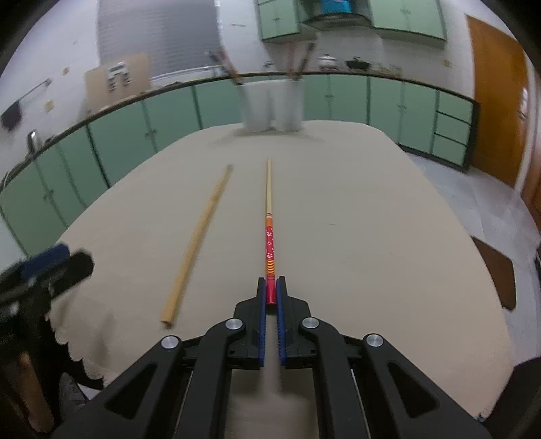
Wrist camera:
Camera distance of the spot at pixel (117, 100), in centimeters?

around 102.1 cm

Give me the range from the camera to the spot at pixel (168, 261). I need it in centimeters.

around 16.0 cm

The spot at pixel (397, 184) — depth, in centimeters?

around 22.2 cm

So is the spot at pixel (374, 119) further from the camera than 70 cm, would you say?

yes

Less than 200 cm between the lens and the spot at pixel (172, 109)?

yes

